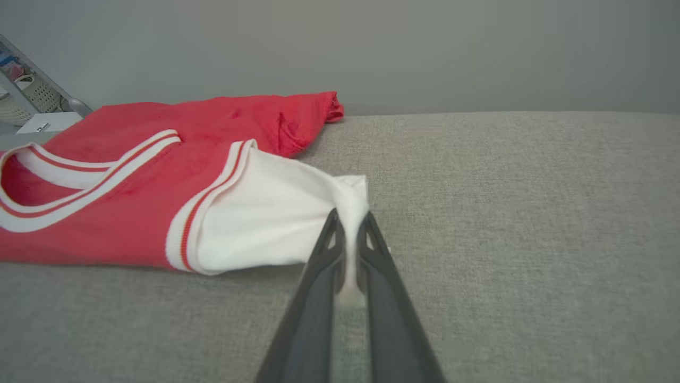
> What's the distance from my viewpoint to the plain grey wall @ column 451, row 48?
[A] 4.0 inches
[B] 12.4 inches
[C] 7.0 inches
[B]
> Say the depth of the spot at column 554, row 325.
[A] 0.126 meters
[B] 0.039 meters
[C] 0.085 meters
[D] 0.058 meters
[A]
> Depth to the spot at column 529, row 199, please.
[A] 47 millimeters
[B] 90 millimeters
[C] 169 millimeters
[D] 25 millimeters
[C]
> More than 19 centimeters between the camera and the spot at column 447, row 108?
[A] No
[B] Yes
[B]
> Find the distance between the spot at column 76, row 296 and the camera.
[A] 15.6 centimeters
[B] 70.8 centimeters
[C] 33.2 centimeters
[A]
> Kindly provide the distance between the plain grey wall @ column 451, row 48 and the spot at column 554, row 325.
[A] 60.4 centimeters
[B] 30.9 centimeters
[B]
